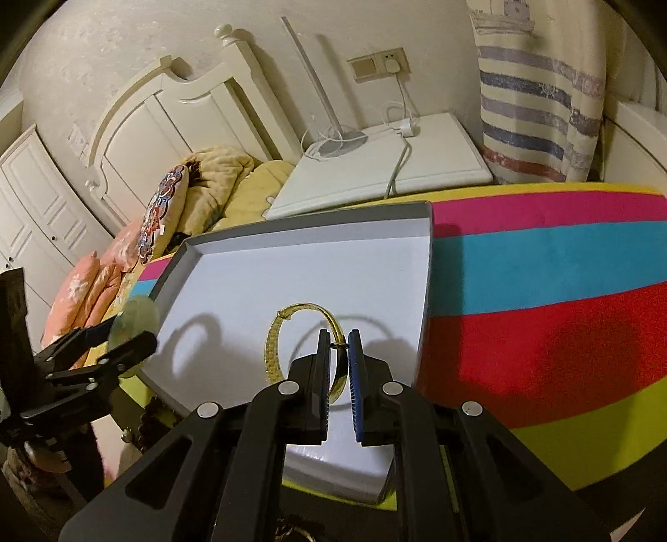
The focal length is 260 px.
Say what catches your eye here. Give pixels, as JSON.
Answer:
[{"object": "thin gold bangle", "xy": [272, 340]}]

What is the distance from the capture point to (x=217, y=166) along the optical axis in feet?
2.579

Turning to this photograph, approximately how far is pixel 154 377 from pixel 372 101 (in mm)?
873

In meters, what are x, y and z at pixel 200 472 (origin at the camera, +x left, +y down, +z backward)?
(0.032, 0.046, -0.041)

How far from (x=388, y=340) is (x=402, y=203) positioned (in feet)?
0.298

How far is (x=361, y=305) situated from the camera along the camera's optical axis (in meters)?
0.166

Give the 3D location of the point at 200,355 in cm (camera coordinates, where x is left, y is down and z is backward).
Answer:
(11.9, 7.0, -19.7)

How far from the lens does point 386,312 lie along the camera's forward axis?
0.156 meters

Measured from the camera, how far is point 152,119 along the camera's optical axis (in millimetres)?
740

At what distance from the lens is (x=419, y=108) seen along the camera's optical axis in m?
0.663

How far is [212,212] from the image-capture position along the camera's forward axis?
0.751m

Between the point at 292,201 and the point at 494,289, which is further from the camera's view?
the point at 292,201

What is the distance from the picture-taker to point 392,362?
0.441ft

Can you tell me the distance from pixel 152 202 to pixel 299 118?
24.81 inches

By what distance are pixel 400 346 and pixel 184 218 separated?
0.802 m

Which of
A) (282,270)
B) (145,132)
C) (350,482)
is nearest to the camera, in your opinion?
(350,482)

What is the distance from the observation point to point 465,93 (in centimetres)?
57.4

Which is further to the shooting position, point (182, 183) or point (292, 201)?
point (182, 183)
